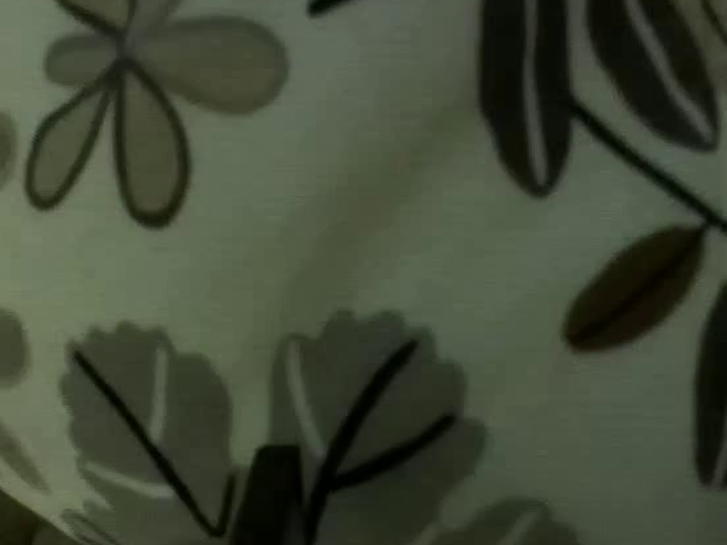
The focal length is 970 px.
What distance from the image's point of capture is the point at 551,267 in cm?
15.1

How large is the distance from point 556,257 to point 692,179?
0.94 inches

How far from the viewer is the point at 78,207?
0.569 feet

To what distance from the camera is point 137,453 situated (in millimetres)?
178

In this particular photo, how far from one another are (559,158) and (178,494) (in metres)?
0.090

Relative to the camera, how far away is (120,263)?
0.560ft

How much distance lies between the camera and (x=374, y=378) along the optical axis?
6.24 inches

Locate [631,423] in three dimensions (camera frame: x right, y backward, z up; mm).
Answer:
(43, -153, -24)

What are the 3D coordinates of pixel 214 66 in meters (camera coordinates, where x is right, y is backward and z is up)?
(-0.024, -0.159, 0.033)

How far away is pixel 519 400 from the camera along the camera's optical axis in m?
0.154

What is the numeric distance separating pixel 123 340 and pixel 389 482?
54 mm

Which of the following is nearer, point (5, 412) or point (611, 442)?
point (611, 442)

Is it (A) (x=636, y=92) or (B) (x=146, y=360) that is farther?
(B) (x=146, y=360)

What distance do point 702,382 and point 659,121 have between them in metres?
0.042

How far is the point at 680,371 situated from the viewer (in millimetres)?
152

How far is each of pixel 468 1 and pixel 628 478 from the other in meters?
0.079

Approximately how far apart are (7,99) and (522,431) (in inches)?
4.30

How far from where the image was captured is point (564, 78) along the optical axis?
0.486 feet

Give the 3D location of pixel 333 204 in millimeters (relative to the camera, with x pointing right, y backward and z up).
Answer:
(-5, -155, 11)

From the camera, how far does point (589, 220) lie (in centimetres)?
15.0
